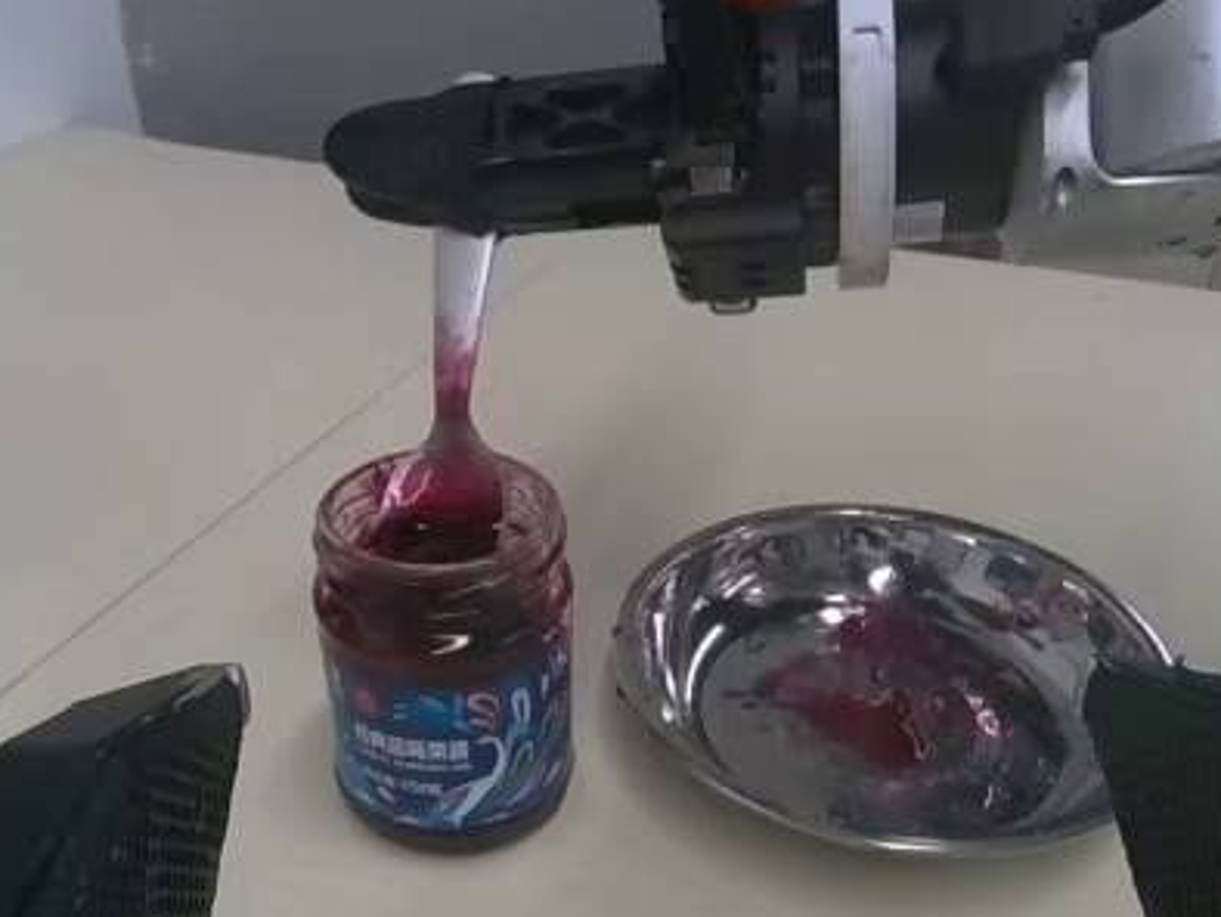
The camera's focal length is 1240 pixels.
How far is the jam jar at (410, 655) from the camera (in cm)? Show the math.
Actual span ~ 5.2 cm
Endpoints: (323, 655), (568, 655)
Span in pixels = 568 - 323 = 245 px
Depth = focal length * actual span / span in pixels = 1240 * 5.2 / 245 = 26.3 cm
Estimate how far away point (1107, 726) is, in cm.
9.8
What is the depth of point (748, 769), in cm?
29.7
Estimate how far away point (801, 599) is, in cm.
34.6
